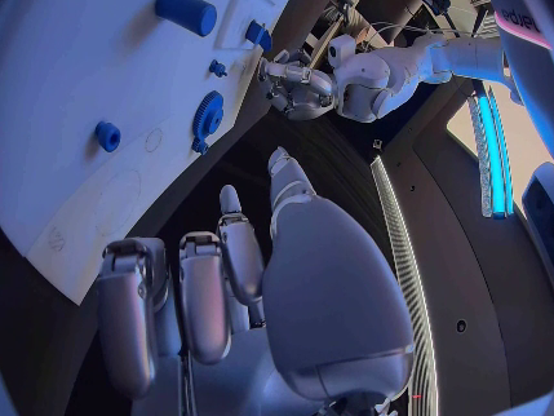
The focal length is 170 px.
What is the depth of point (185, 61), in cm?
12.3
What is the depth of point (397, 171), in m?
2.021
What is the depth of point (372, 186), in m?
2.119
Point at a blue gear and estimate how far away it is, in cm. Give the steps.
Pixel: (209, 114)
Edge pixels: (193, 148), (219, 93)
Size in pixels = sqrt((219 - 193)^2 + (148 - 93)^2) = 61 px
Actual size: about 7.5 cm
Distance = focal length * actual size / size in pixels = 170 * 7.5 / 61 = 20.9 cm
